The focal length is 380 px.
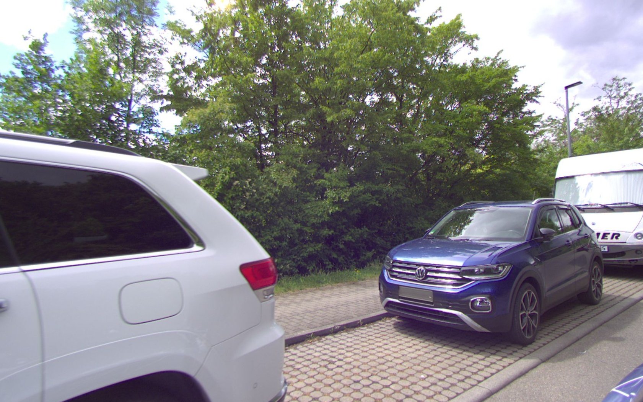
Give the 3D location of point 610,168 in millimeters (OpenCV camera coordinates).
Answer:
(6350, -691, 8377)

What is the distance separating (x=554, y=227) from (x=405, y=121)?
381 inches

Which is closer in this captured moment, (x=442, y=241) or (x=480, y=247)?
(x=480, y=247)

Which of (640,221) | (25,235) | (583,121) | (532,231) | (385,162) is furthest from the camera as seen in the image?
(583,121)

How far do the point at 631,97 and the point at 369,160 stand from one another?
3933 centimetres

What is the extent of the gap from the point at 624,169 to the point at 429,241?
20.2 feet

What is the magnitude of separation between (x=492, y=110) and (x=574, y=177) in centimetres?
854

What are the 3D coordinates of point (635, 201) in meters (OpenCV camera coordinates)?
(6.42, 0.01, 7.80)

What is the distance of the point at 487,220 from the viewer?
19.9 ft

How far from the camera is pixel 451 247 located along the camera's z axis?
4.47m

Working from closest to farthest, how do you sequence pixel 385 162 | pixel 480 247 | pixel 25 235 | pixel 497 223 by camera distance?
pixel 25 235, pixel 480 247, pixel 497 223, pixel 385 162

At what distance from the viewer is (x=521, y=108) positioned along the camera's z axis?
49.0ft

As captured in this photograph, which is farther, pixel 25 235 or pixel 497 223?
pixel 497 223

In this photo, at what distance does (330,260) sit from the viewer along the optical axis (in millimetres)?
9147

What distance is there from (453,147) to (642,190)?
496 centimetres

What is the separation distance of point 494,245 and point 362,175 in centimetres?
725

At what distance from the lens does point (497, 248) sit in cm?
415

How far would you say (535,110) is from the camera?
576 inches

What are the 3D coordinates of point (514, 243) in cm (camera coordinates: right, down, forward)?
(216, 45, 426)

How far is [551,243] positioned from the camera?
15.2ft

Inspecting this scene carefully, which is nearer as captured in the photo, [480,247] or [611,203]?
[480,247]

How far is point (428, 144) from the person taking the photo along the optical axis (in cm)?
1020

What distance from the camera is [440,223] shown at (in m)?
5.67
